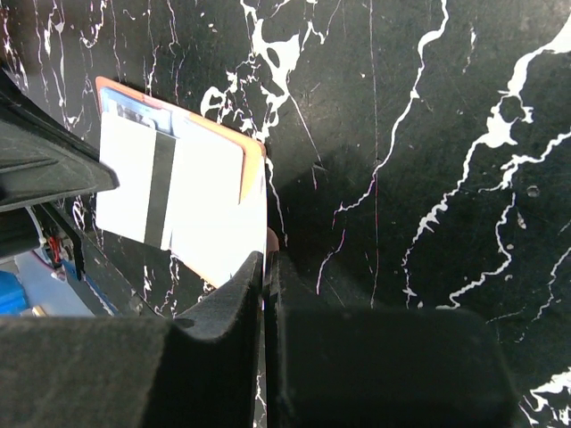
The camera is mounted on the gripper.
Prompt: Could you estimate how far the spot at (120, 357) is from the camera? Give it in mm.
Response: 35

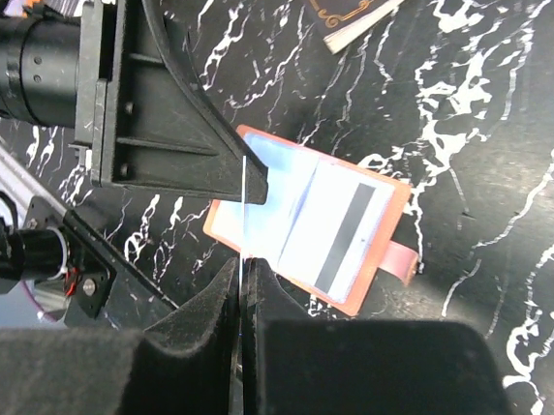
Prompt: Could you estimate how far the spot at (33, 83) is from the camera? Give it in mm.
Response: 193

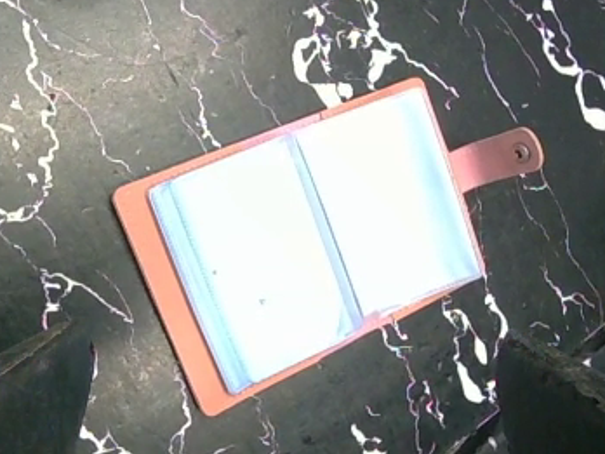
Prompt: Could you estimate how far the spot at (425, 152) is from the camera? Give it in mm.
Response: 316

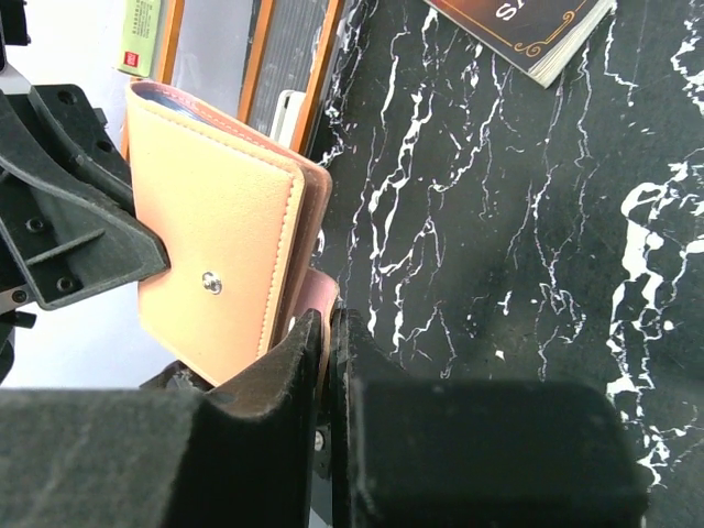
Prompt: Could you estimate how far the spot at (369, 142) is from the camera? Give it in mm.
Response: 406

